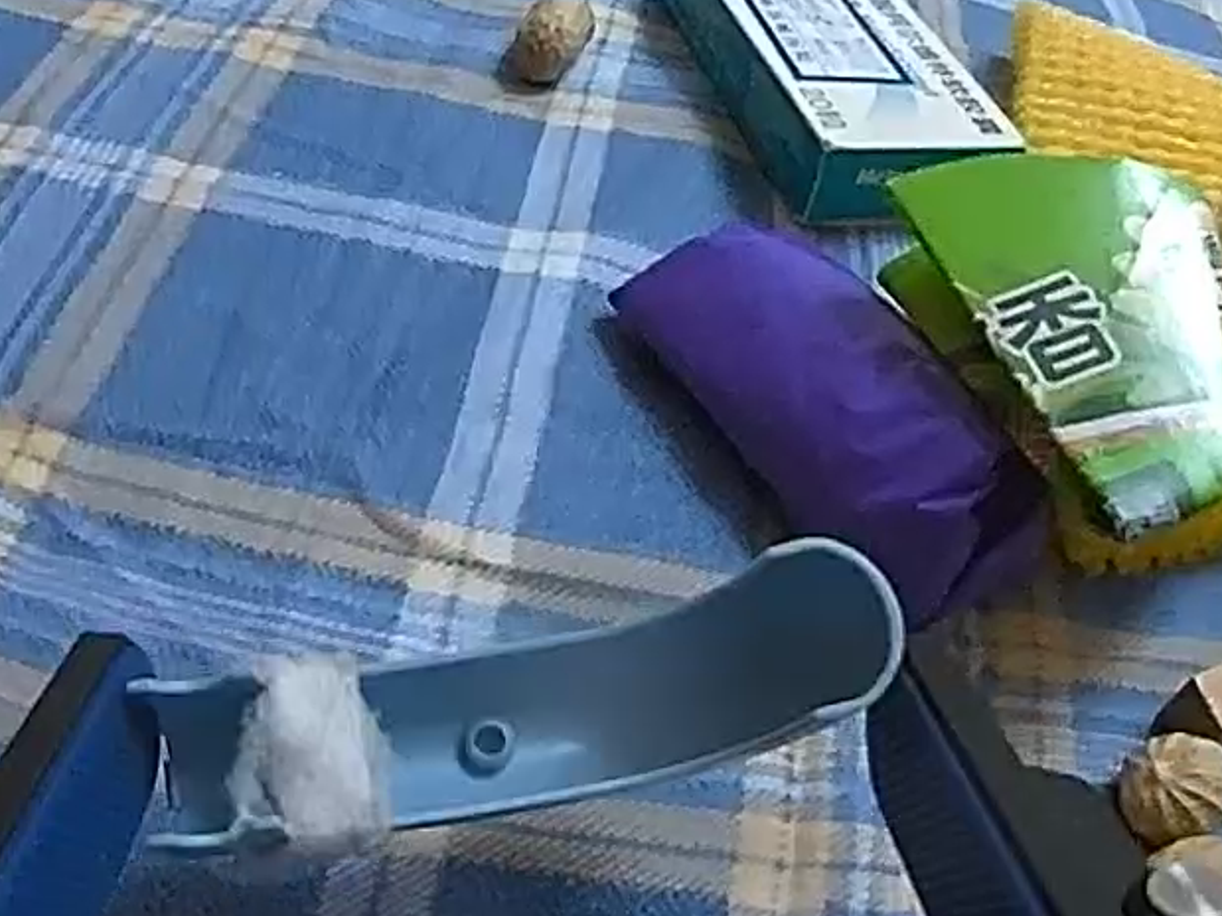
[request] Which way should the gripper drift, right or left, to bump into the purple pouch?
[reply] right
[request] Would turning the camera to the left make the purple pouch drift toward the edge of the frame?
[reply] yes
